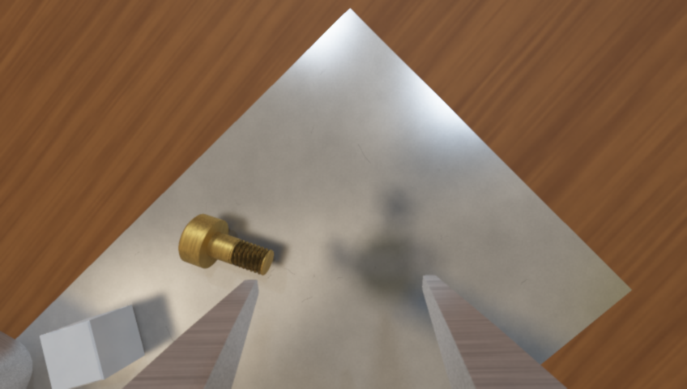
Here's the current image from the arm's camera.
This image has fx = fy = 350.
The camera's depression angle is 81 degrees.
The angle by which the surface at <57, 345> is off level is 0 degrees.
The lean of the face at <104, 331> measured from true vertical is 0 degrees.
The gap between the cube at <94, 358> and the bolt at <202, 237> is 2 in.
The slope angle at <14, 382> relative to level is 90 degrees.
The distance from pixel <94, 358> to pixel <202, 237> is 4 in.
